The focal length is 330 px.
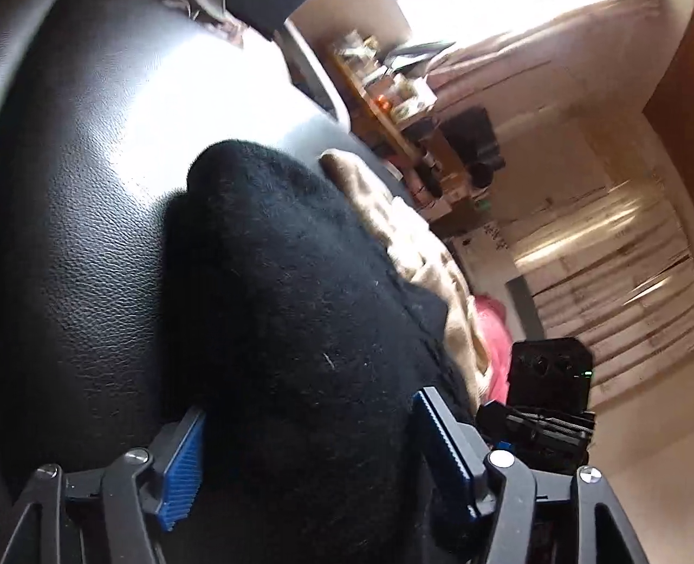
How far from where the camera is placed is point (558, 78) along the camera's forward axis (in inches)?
67.69

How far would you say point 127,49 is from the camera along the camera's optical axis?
0.17m

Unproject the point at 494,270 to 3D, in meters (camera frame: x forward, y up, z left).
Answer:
(2.749, 0.115, -1.309)

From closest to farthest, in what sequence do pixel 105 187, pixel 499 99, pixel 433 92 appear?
pixel 105 187, pixel 433 92, pixel 499 99

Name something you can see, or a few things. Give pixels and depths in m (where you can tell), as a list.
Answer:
- black knitted garment [294, 324]
- cluttered wooden shelf [380, 96]: 1.239 m

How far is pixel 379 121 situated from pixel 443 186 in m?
1.10

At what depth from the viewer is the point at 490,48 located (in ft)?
4.13

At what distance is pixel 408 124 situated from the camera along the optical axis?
4.994 feet

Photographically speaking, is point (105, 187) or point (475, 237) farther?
point (475, 237)

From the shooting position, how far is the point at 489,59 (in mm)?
1301

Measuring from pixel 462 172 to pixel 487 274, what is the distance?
3.361 feet

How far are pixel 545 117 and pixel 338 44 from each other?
2.14m

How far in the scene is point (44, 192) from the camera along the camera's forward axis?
0.09 m

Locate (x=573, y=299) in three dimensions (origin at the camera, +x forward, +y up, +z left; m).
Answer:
(2.490, -0.126, -2.045)

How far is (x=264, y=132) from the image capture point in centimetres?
29.5

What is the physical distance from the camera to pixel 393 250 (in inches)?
14.32

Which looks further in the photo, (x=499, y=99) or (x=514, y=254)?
(x=514, y=254)

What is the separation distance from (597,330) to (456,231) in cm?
163.5
